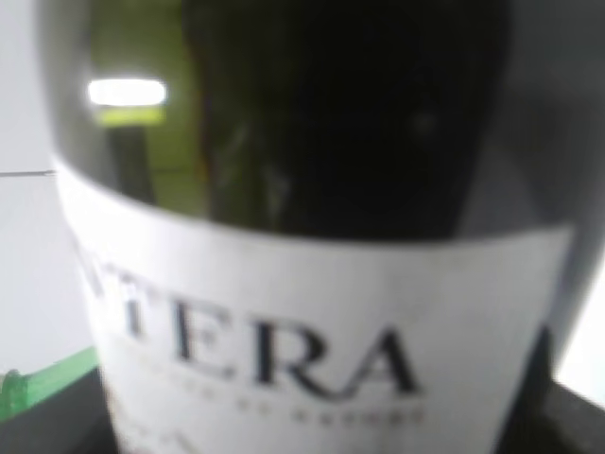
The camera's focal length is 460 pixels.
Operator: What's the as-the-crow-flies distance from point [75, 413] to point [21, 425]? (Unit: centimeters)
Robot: 0.7 cm
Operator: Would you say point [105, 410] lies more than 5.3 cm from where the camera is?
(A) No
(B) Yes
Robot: B
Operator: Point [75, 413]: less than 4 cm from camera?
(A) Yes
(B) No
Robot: B
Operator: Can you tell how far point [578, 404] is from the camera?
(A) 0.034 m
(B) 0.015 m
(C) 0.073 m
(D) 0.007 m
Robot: C
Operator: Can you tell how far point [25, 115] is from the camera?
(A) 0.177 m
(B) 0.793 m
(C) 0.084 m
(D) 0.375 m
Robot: D
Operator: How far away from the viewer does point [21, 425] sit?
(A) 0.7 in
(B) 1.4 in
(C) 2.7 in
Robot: C
